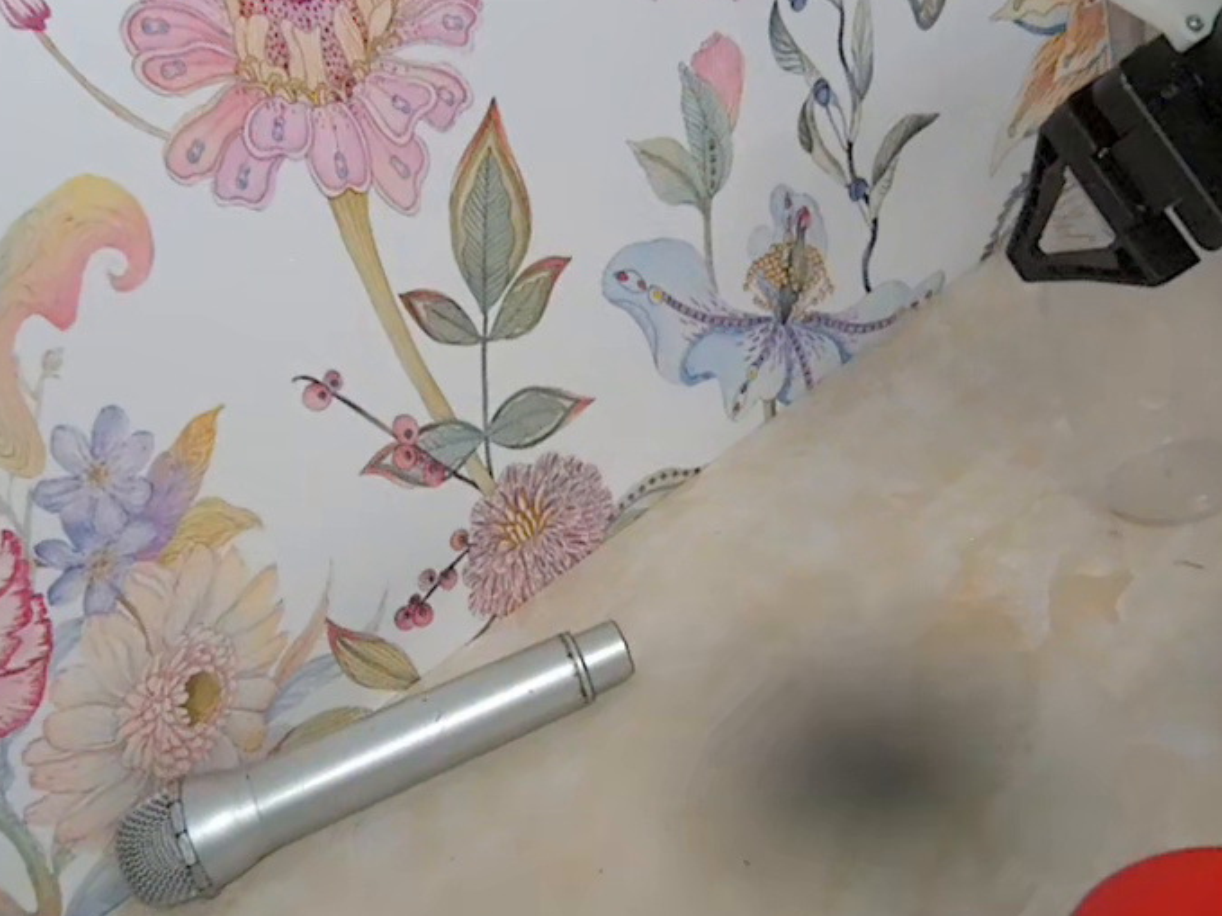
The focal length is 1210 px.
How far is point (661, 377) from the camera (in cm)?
61.6
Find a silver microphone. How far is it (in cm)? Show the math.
Pixel: (195, 834)
Edges: (124, 874), (624, 638)
Apparent size = sqrt((624 - 124)^2 + (874 - 638)^2) = 553 px
True size: about 22.8 cm
Depth = focal length * true size / apparent size = 1210 * 22.8 / 553 = 49.9 cm
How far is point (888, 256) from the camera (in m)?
0.673
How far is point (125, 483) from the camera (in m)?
0.498
